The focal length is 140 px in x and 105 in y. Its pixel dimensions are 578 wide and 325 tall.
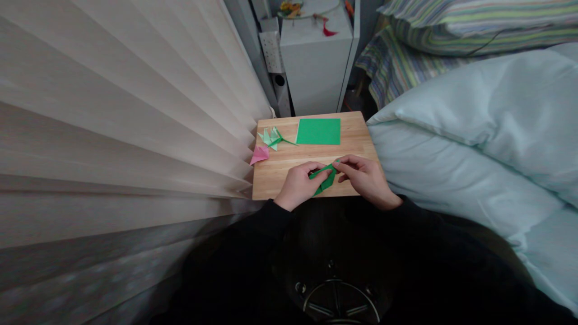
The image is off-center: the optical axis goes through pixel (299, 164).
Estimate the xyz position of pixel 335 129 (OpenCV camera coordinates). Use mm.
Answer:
(128, -168, 513)

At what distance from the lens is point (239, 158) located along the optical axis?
0.412 metres

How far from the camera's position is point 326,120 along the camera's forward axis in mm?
532

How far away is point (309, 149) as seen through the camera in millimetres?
486

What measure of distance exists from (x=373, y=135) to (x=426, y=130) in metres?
0.150

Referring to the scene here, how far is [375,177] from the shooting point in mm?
238

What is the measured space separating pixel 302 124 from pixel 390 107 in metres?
0.282

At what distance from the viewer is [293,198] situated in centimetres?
25.0

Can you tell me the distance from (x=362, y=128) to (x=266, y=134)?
0.340 metres

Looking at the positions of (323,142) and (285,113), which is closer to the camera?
(323,142)

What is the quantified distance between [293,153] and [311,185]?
25.1 centimetres

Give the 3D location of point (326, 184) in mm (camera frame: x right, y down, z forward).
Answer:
(56, 57, 301)

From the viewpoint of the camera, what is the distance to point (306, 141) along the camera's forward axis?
1.643 ft

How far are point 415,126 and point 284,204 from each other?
452 millimetres

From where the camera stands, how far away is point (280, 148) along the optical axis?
19.75 inches

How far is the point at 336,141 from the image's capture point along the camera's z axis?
0.489m

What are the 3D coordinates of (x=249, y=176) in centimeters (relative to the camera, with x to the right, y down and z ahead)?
(-17.5, 5.8, 50.0)

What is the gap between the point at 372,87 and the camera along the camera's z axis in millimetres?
754

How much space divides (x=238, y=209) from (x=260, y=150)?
0.262 meters
